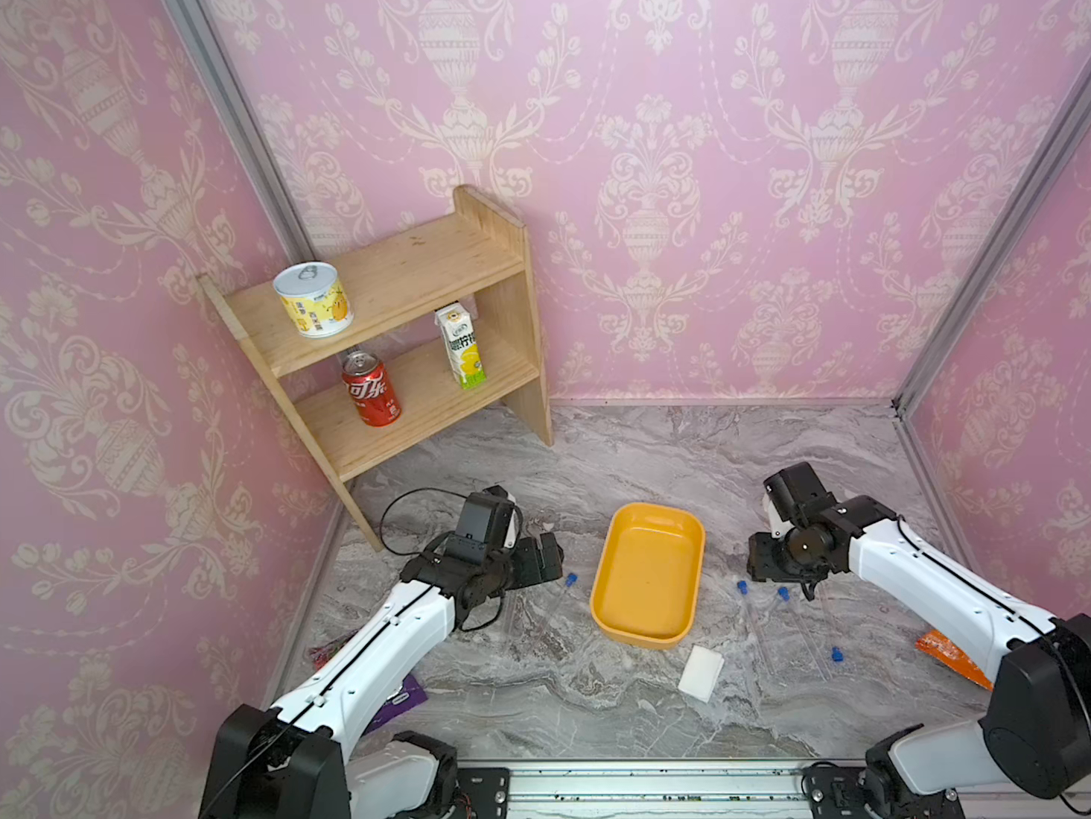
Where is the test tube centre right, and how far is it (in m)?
(742, 586), 0.948 m
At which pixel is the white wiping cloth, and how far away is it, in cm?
(703, 668), 86.3 cm
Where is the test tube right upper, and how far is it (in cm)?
(783, 592), 94.7 cm
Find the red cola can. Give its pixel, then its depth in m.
(366, 375), 0.821 m
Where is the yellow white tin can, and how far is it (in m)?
(313, 294), 0.675 m
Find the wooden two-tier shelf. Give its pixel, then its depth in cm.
(366, 349), 115.6 cm
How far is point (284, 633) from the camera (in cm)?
94.5
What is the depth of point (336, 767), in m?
0.413
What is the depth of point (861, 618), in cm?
91.8
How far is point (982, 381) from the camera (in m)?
1.024
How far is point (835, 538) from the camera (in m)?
0.608
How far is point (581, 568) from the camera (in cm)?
98.3
